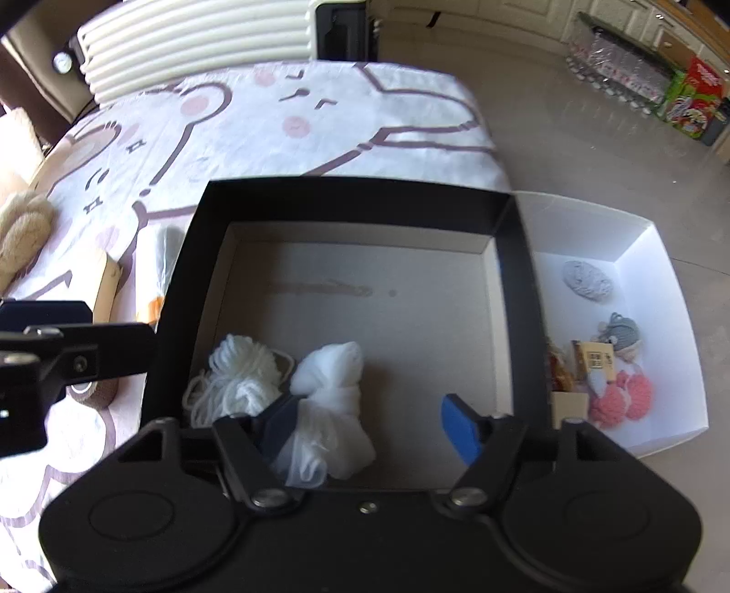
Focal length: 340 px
(1) Can you tell me whether the white box or the point at (252, 452) is closer to the camera?
Solution: point at (252, 452)
(2) Point to a black box.
Solution: (511, 283)
